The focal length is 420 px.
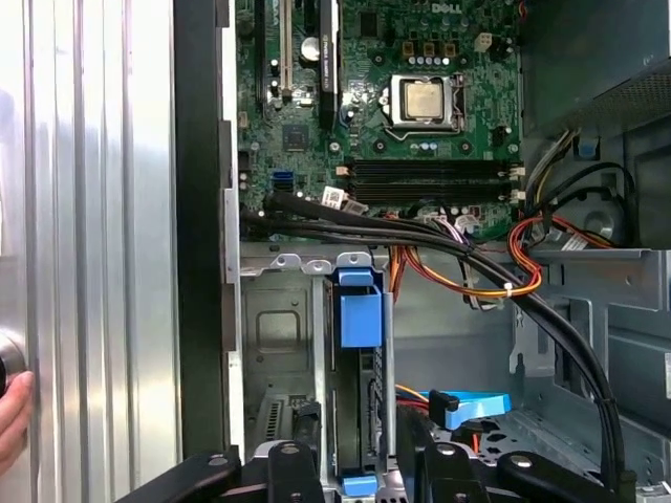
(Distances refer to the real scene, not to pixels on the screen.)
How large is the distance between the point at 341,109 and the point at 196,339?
236 mm

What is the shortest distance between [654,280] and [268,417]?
263 millimetres

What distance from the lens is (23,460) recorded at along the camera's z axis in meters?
0.342

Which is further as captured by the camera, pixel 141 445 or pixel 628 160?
pixel 628 160

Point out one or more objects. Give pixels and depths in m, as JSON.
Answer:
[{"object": "disk", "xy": [360, 402], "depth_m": 0.213}, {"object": "metal drive cage", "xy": [275, 335], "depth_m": 0.356}]

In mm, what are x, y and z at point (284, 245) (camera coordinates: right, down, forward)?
(-43, -9, 349)

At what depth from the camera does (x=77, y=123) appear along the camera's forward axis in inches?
13.60

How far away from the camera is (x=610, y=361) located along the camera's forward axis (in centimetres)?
25.9

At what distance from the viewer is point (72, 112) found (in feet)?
1.133

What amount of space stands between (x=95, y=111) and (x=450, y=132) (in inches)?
11.85

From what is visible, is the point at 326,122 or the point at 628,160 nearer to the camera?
the point at 326,122

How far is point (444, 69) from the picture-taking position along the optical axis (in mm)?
354

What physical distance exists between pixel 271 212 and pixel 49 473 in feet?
0.954

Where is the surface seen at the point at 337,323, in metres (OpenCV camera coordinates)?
(0.001, 0.034, 0.212)

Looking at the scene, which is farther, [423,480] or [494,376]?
[494,376]

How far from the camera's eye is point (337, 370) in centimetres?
21.2

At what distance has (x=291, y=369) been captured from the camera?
357 millimetres

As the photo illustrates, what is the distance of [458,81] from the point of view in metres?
0.354
